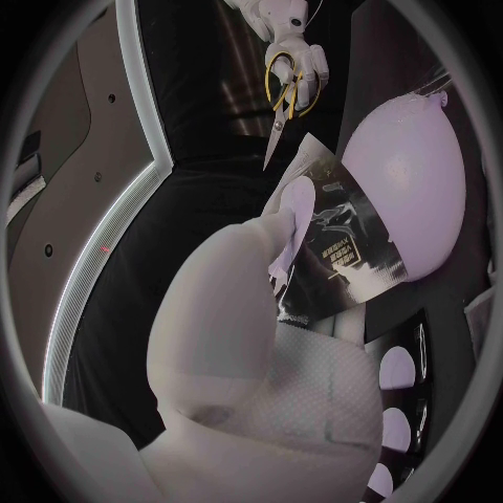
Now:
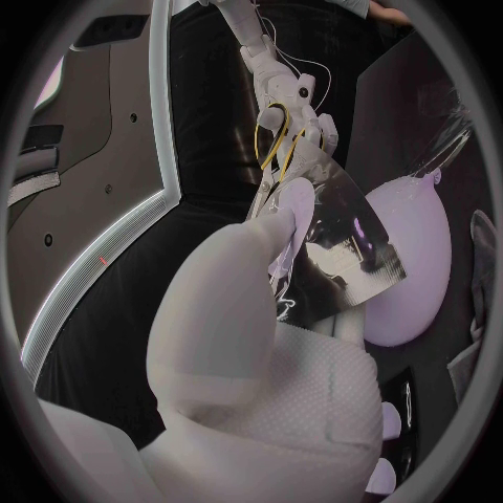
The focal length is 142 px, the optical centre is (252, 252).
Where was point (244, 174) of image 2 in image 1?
[236, 126]
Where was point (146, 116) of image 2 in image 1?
[124, 93]
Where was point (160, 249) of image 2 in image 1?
[160, 221]
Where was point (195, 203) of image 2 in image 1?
[188, 168]
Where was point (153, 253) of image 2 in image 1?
[153, 226]
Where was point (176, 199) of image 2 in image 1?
[168, 168]
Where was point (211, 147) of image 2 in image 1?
[197, 105]
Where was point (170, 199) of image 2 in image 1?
[162, 169]
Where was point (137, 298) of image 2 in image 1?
[144, 274]
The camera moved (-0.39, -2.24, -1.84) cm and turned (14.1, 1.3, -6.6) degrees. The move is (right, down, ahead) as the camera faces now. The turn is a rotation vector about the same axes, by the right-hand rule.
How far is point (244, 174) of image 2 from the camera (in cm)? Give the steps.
Same point in image 1: (236, 126)
Lens distortion: too large to triangulate
Estimated depth: about 127.0 cm
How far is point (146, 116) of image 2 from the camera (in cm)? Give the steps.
Same point in image 1: (124, 93)
Lens distortion: too large to triangulate
Estimated depth: about 91.6 cm
